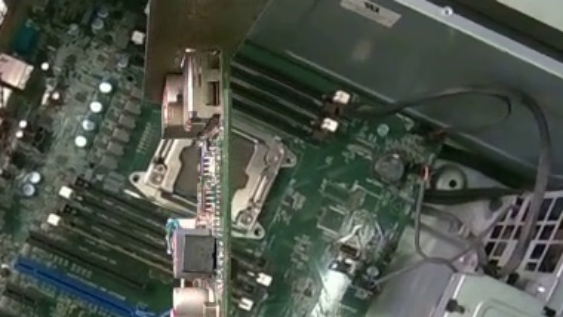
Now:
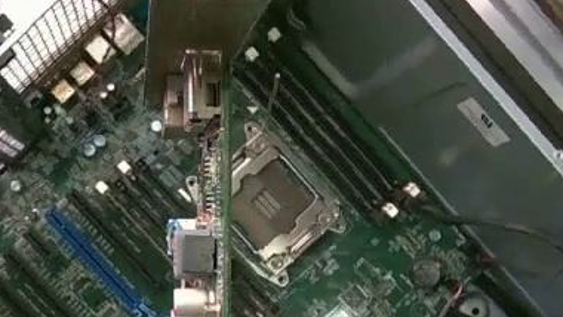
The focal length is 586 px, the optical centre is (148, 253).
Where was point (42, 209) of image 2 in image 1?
[9, 262]
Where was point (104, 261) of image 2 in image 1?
[87, 286]
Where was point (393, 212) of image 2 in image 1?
[333, 126]
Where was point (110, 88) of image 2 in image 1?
[23, 125]
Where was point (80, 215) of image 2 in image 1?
[46, 253]
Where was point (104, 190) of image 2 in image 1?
[57, 221]
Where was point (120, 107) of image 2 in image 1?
[40, 138]
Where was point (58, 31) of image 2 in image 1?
out of view
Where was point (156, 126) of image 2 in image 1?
[80, 141]
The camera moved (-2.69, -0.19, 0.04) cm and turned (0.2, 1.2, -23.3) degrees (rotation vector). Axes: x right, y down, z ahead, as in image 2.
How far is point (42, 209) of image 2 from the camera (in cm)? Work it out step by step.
In image 1: (9, 262)
Lens distortion: small
With the camera's turn undone = (9, 262) rotated by (-0.2, -1.2, 23.3) degrees = (4, 206)
Disparity in x = 4 - 42 = -38 px
Pixels from centre = 4 - 148 = -144 px
Depth = (focal length × move right - pixels from centre × move ahead) / disparity = (586 × (-2.69) - (-144) × 0.04) / (-38) = (-1576.34 - (-5.76)) / (-38) = -1570.58 / (-38) = 41.3 cm
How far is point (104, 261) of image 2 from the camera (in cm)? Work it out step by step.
In image 1: (87, 286)
Lens distortion: small
With the camera's turn undone = (87, 286) rotated by (-0.2, -1.2, 23.3) degrees = (66, 259)
Disparity in x = 66 - 104 = -38 px
Pixels from centre = 66 - 148 = -82 px
Depth = (focal length × move right - pixels from centre × move ahead) / disparity = (586 × (-2.69) - (-82) × 0.04) / (-38) = (-1576.34 - (-3.28)) / (-38) = -1573.06 / (-38) = 41.4 cm
